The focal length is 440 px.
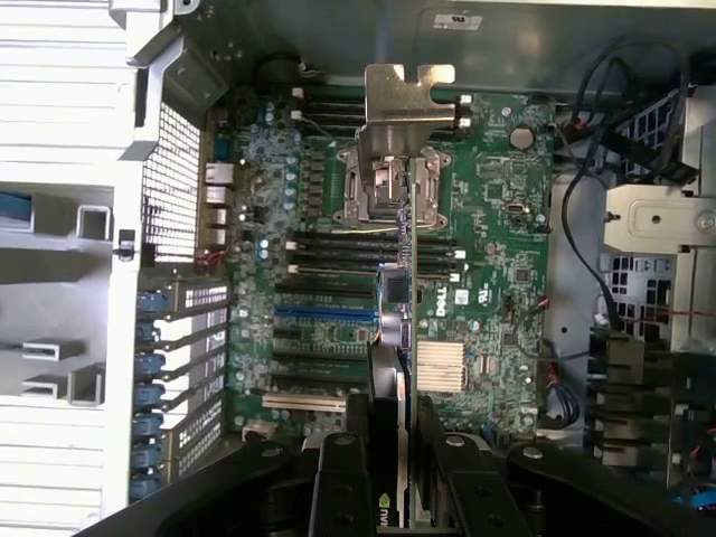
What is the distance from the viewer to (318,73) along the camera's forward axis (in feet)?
1.267

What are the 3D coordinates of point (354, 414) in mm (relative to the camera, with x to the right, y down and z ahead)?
(-1, 44, 139)

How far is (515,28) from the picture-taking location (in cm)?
29.2

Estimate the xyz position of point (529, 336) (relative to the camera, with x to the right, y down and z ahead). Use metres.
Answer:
(0.154, 0.057, 0.397)

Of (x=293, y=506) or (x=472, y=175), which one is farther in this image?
(x=472, y=175)

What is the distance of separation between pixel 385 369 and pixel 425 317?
0.254m

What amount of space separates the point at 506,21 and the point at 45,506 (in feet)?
1.909

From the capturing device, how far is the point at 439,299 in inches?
15.67

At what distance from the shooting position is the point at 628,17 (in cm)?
27.1

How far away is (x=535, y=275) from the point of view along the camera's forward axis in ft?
1.300

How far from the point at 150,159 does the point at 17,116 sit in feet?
0.921

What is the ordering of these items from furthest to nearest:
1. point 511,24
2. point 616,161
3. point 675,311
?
point 616,161, point 675,311, point 511,24

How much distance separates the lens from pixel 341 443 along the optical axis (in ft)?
0.365

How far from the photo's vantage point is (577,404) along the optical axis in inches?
15.20

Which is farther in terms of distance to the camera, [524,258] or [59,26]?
[59,26]

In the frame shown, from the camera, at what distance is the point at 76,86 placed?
16.83 inches

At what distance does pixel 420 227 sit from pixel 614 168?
18.5 centimetres

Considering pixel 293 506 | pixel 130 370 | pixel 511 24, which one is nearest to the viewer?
pixel 293 506

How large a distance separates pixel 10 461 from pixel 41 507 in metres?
0.055

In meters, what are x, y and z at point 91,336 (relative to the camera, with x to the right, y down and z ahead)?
(-0.259, 0.061, 0.425)

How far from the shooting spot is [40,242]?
0.423 m

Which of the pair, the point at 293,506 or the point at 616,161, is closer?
the point at 293,506

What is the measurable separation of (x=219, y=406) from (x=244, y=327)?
0.240 feet
